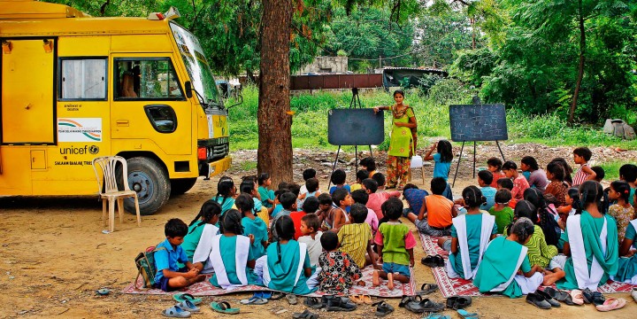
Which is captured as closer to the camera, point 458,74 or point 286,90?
point 286,90

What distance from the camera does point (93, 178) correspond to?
9102mm

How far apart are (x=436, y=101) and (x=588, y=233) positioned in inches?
672

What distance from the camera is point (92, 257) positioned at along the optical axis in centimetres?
708

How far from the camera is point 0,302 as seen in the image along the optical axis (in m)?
5.48

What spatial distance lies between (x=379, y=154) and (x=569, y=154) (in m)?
4.40

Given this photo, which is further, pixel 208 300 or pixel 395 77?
pixel 395 77

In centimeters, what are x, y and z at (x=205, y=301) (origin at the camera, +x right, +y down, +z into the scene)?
(-100, 126, 546)

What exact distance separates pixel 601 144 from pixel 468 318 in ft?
40.5

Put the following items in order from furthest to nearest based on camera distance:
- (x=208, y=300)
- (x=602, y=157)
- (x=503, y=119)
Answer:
1. (x=602, y=157)
2. (x=503, y=119)
3. (x=208, y=300)

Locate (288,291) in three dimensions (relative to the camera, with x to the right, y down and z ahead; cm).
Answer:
(-27, 120, 557)

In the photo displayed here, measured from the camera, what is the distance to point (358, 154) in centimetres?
1440

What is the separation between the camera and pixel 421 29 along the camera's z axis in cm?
3803

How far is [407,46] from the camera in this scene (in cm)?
3819

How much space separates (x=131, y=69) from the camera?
9086 millimetres

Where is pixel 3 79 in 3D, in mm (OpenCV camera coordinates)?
(-4698, -1193, 9141)

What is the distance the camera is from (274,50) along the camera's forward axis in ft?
30.5

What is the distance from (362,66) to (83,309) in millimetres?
30234

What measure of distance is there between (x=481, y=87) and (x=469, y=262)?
1641 cm

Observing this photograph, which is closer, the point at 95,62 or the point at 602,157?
the point at 95,62

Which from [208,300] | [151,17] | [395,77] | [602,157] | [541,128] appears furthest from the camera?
[395,77]

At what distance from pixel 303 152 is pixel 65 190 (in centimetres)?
707

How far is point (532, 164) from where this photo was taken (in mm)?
8102
